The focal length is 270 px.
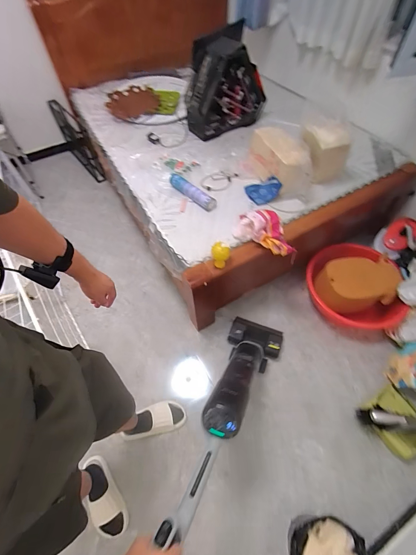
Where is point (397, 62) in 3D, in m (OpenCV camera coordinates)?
(0.763, -0.868, 1.101)

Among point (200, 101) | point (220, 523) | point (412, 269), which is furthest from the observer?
point (200, 101)

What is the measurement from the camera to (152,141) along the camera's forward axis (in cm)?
181.3

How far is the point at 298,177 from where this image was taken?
128.9 cm

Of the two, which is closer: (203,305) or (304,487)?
(304,487)

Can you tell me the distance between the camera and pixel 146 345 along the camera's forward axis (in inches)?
61.22

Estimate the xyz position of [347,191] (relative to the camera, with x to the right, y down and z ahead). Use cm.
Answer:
(73.1, -45.0, 143.2)

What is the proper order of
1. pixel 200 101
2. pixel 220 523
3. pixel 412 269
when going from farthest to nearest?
pixel 200 101, pixel 412 269, pixel 220 523

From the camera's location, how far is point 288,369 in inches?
55.68

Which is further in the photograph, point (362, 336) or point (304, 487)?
point (362, 336)

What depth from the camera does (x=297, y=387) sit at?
4.453ft

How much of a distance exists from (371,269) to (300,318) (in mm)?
451

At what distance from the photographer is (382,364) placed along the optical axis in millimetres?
1420

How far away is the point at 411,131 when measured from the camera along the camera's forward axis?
1.453 m

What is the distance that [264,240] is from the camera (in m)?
1.207

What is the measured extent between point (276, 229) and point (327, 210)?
341 millimetres

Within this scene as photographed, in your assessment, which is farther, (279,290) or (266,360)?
(279,290)

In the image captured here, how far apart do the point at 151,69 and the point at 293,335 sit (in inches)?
87.13

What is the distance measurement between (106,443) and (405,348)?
1496 mm

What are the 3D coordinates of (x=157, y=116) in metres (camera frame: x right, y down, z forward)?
(-0.357, -1.127, 1.915)

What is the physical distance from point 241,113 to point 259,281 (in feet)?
3.810

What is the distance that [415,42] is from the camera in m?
1.012

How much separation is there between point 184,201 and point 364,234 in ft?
3.710
